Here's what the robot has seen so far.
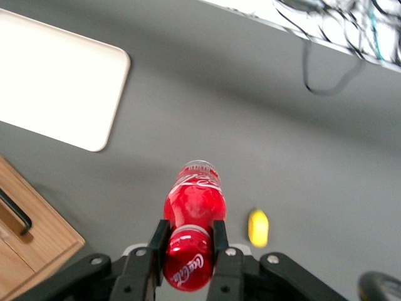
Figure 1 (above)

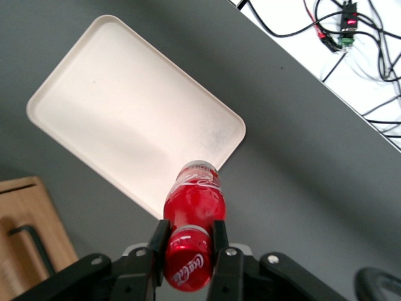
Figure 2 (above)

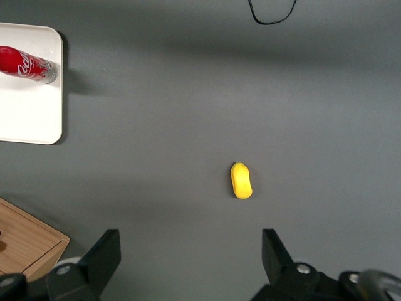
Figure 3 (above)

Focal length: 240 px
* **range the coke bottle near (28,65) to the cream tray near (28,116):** 14.9 cm
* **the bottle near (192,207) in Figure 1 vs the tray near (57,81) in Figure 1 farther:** the tray
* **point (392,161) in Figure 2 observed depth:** 54.0 cm
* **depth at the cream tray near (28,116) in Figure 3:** 57.2 cm
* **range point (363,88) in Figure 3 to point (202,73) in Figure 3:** 39.1 cm
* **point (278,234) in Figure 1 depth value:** 63.2 cm
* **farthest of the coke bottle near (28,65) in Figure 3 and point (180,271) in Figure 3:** point (180,271) in Figure 3
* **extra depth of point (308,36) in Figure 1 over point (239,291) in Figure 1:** 51.6 cm
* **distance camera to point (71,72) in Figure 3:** 56.3 cm
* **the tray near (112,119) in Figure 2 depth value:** 49.4 cm
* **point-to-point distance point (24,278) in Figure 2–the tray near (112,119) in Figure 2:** 30.0 cm
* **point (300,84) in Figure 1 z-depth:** 60.2 cm
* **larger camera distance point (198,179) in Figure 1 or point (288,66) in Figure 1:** point (288,66) in Figure 1
